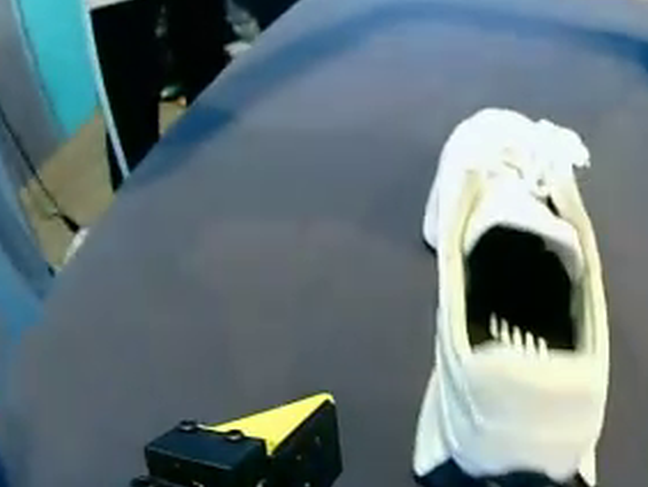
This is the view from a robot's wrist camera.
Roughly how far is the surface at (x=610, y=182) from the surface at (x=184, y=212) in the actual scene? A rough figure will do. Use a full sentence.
Going straight from the surface at (x=610, y=182) to the surface at (x=184, y=212) covers 366 millimeters.
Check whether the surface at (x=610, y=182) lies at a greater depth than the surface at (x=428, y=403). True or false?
true
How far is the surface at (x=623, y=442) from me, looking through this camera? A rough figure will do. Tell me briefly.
The surface at (x=623, y=442) sits 209 millimeters from the camera.
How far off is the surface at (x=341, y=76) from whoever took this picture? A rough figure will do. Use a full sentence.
From the look of it, the surface at (x=341, y=76) is 542 millimeters from the camera.
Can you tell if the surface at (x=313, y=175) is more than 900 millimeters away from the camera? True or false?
false
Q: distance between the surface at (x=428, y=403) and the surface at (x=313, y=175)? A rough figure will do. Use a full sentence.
The direct distance between the surface at (x=428, y=403) and the surface at (x=313, y=175) works out to 232 millimeters.
